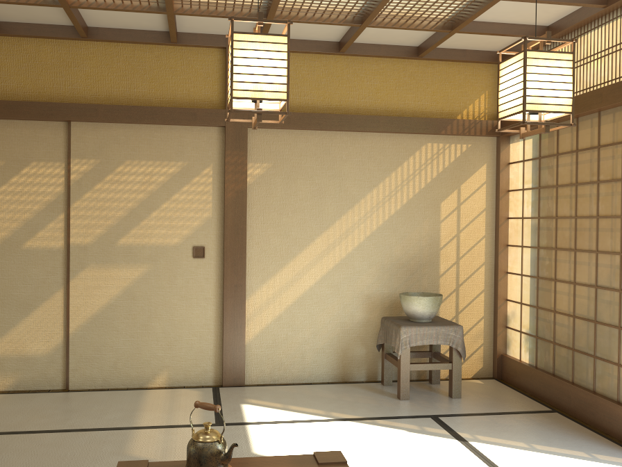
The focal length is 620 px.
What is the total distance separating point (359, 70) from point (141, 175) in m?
2.12

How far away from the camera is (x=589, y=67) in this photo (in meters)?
4.55

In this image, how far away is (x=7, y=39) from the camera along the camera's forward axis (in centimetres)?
495

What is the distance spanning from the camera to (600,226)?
4.42m

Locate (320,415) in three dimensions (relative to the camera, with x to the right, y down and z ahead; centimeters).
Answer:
(7, 133, 450)

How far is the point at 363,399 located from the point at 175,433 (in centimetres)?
159

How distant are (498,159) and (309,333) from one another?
235 centimetres

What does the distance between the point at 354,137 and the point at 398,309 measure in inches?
63.0

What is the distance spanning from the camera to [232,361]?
526cm

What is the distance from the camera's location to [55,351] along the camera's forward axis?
5.09 meters

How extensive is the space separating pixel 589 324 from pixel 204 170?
3.26 meters

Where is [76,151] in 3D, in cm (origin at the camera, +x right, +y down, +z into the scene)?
(-195, -68, 507)

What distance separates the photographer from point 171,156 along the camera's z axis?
521 cm

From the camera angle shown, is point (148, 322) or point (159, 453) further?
point (148, 322)

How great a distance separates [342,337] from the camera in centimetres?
551

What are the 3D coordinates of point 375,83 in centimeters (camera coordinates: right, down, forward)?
(57, -135, 552)

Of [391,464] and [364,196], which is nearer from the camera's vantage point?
[391,464]

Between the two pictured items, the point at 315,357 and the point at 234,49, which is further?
the point at 315,357

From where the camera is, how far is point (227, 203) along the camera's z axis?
5223mm

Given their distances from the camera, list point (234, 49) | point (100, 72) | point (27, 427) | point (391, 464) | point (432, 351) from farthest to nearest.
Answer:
point (432, 351) > point (100, 72) > point (27, 427) > point (391, 464) > point (234, 49)

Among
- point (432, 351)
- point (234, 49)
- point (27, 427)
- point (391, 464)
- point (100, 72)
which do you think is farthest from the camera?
point (432, 351)

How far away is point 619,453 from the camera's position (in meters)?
3.87

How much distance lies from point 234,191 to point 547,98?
10.4 ft
